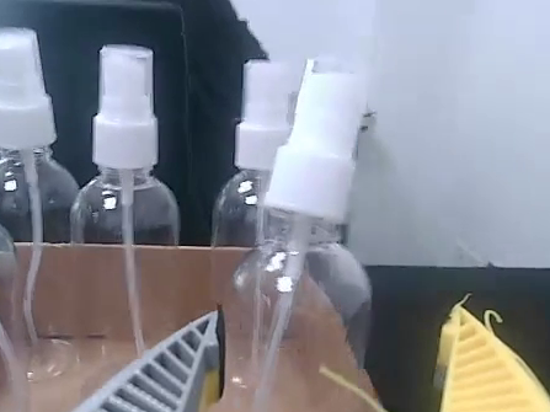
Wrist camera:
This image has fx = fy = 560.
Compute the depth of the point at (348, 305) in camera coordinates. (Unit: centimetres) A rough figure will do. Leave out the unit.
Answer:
16
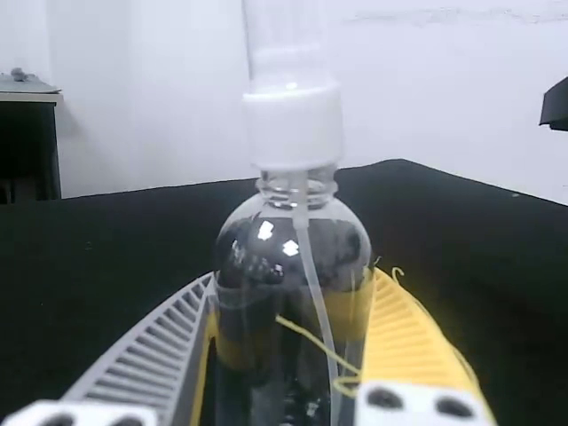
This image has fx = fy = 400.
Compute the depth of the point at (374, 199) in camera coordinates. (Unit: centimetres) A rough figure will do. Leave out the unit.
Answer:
46
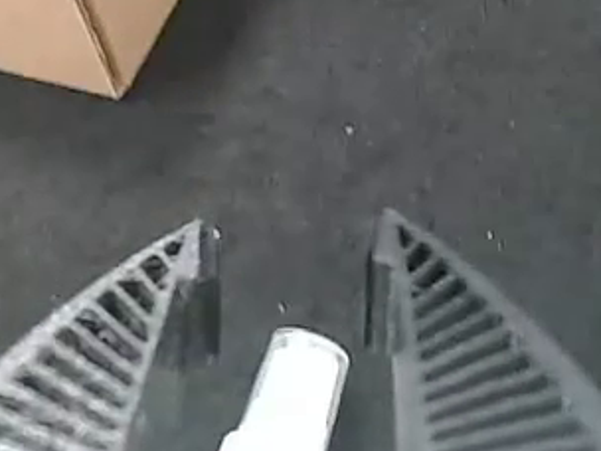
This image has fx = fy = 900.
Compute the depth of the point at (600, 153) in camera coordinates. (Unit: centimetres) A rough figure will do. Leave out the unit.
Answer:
22
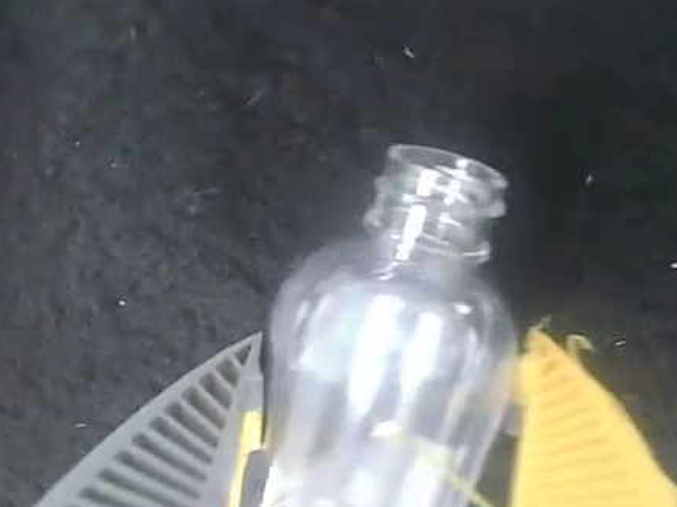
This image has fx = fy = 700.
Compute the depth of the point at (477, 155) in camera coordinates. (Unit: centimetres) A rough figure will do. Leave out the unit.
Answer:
13
